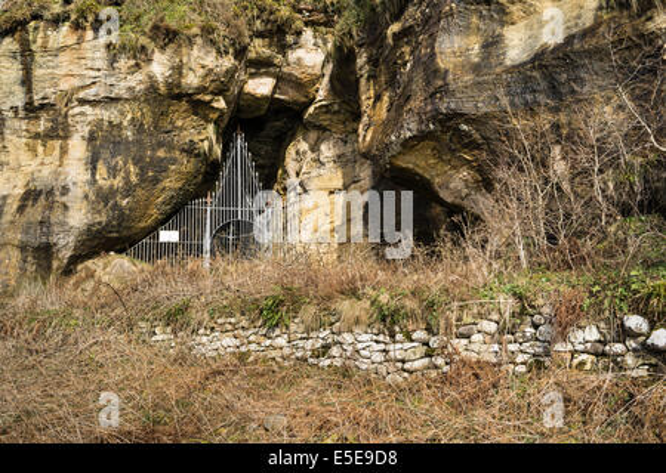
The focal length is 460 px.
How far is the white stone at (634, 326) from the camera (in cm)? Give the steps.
Endpoints: (622, 325), (650, 325)
Real size ≈ 28.4 cm
Size in pixels = 650 - 622 = 28 px
Depth = focal length × real size / size in pixels = 460 × 28.4 / 28 = 466.6 cm
